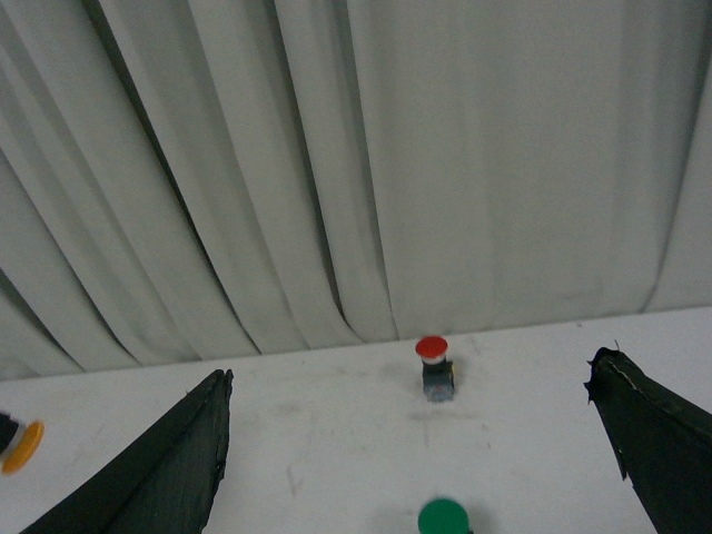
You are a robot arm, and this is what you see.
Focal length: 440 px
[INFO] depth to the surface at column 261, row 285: 62.2 cm.
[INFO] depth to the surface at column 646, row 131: 45.2 cm.
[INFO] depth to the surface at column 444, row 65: 44.1 cm.
